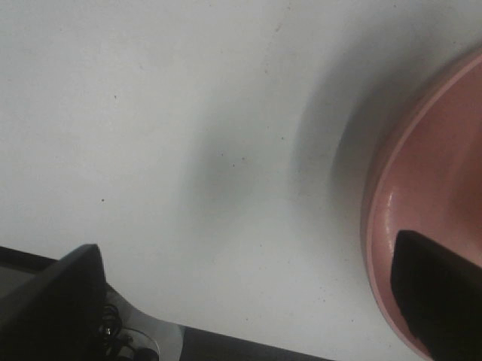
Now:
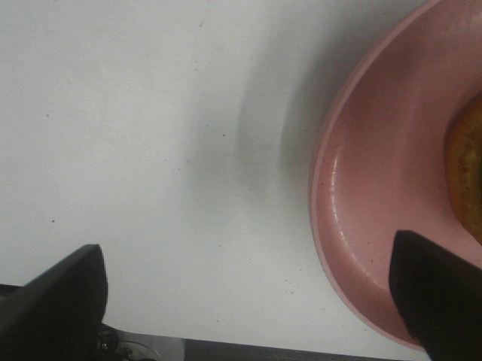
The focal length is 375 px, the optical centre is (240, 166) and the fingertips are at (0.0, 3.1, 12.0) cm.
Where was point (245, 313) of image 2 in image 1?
[273, 315]
